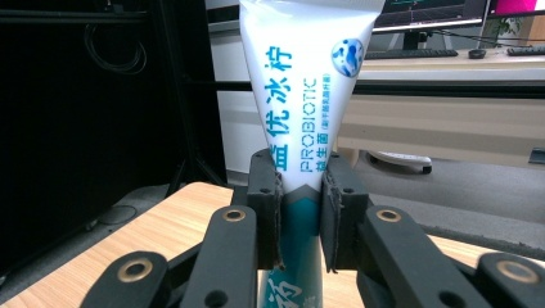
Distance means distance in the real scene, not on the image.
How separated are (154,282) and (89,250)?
48.2cm

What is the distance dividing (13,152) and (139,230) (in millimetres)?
913

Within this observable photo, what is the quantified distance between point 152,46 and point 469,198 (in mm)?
1813

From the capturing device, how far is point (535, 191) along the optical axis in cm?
146.7

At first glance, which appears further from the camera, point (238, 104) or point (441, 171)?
point (441, 171)

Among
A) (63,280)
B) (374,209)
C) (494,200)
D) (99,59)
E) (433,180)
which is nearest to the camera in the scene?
(374,209)

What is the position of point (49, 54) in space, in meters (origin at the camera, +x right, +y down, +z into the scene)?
(-0.836, -0.379, 1.043)

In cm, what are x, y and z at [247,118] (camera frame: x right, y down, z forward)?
(-13.8, -20.9, 161.5)

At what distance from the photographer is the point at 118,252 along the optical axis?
0.429m

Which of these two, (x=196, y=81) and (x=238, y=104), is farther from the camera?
(x=238, y=104)

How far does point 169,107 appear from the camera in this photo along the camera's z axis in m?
1.544

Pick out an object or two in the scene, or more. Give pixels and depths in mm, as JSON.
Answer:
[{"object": "toothpaste tube", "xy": [307, 96], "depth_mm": 83}]

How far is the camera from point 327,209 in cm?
8.7

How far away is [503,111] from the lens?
106.4cm

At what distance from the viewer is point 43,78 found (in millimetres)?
1043

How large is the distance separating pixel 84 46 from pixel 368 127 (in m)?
1.290

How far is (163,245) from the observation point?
1.426 feet

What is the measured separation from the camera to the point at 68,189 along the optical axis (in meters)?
1.207
